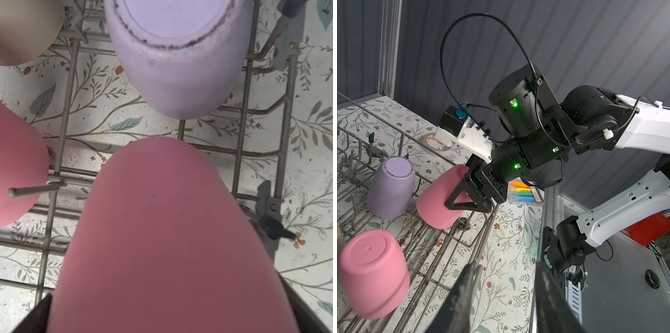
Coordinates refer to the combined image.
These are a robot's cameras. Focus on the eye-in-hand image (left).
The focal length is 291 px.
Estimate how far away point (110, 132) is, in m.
0.253
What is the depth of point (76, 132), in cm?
25.5
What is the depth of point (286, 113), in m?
0.167
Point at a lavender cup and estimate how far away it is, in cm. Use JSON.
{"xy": [175, 8], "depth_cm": 10.3}
